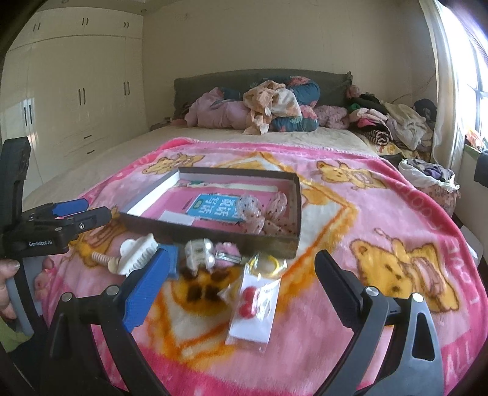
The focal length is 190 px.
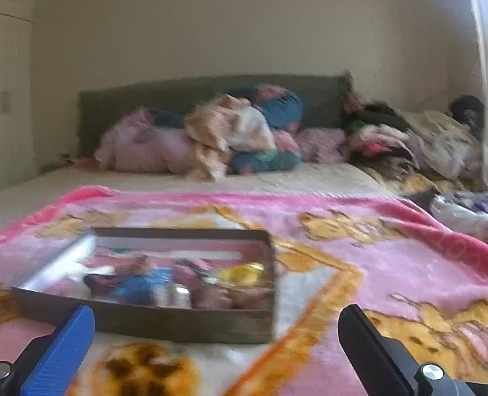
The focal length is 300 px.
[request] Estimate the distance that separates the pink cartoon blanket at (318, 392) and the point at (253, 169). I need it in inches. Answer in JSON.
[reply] {"value_in": 46.0}
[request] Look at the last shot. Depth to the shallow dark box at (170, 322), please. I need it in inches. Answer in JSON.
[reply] {"value_in": 10.0}
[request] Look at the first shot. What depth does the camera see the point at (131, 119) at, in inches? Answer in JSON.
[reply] {"value_in": 90.8}
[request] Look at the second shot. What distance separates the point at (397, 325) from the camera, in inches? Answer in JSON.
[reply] {"value_in": 10.6}
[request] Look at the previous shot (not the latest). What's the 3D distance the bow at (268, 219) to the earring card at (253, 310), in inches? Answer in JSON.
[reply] {"value_in": 6.2}
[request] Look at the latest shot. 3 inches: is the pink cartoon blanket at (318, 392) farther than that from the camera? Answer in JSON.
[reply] {"value": true}
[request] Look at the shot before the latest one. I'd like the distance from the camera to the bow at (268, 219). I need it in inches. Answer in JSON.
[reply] {"value_in": 11.4}
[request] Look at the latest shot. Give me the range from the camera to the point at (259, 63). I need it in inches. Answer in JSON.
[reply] {"value_in": 88.1}
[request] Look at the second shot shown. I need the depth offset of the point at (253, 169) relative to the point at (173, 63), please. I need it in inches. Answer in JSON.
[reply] {"value_in": -37.8}
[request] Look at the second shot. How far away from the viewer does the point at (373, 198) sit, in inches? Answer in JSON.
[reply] {"value_in": 30.0}
